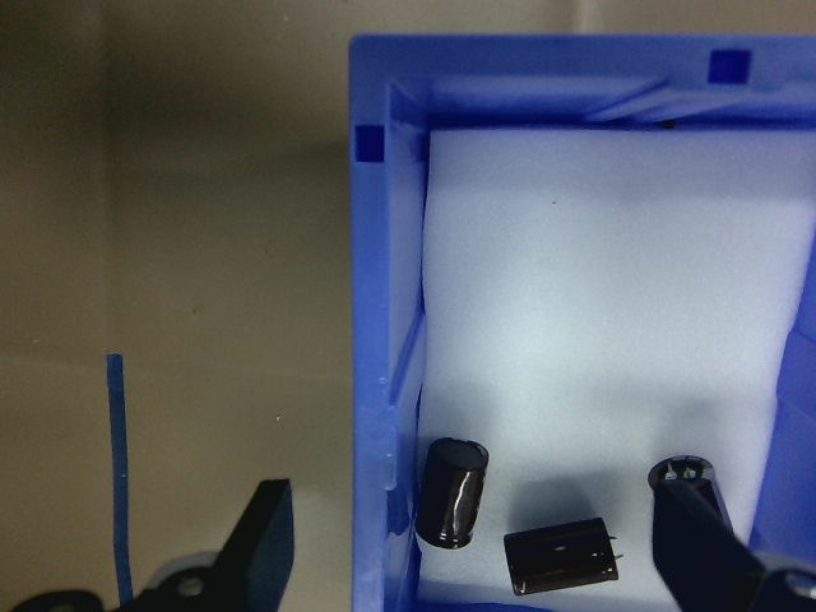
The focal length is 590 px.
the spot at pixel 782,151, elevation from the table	0.03 m
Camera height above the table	0.31 m
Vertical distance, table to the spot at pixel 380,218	0.14 m
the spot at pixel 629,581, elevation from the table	0.02 m
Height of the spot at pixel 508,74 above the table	0.14 m
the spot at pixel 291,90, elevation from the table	0.00 m
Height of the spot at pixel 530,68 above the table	0.14 m
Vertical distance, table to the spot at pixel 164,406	0.00 m
